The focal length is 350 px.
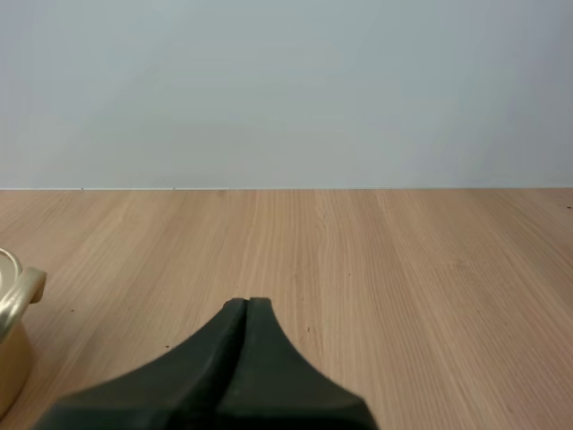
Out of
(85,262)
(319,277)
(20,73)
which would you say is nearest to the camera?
(319,277)

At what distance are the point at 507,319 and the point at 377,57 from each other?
0.301m

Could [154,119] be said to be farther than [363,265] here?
Yes

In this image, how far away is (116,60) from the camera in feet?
1.323

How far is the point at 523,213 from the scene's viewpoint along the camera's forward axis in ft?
1.391

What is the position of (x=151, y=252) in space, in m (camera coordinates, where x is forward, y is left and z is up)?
(0.374, 0.148, -0.036)

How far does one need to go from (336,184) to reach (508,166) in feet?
0.769

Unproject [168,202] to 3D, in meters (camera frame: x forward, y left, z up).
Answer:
(0.466, 0.161, 0.021)

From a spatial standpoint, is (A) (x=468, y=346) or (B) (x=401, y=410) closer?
(B) (x=401, y=410)

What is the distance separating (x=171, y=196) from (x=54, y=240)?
0.485 feet

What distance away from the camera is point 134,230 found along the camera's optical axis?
1.347ft

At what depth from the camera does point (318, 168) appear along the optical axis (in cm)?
47.4

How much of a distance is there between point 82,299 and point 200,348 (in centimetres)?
29.6

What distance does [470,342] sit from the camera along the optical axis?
268mm

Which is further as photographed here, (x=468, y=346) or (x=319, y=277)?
(x=319, y=277)

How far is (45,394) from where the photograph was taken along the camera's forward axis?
239 millimetres

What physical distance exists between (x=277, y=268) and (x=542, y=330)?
230mm

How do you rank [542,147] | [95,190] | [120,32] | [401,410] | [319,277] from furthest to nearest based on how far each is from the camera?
[95,190] > [542,147] > [120,32] > [319,277] > [401,410]

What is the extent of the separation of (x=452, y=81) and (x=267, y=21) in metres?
0.227

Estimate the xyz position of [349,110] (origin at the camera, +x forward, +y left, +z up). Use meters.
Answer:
(0.431, -0.076, 0.134)

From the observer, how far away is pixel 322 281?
1.083 feet

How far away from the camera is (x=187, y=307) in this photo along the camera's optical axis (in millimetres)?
306

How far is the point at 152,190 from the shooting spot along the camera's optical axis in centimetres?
49.8
